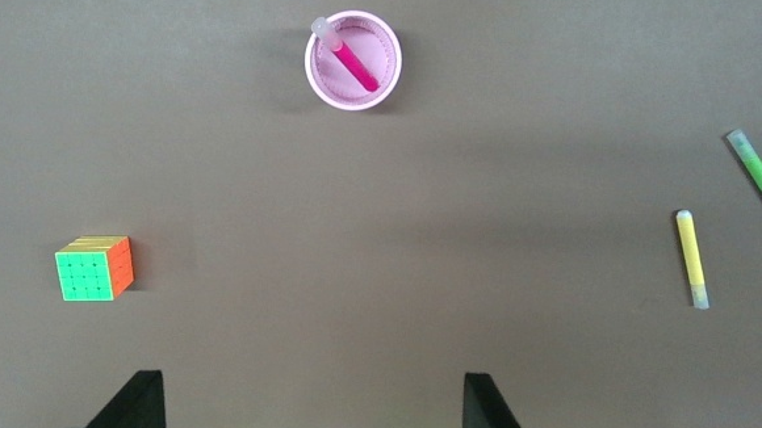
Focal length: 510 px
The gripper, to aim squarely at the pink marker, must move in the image up.
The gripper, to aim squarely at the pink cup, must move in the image up.
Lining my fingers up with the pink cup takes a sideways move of 0.033 m to the right.
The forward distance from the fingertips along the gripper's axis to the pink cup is 0.352 m.
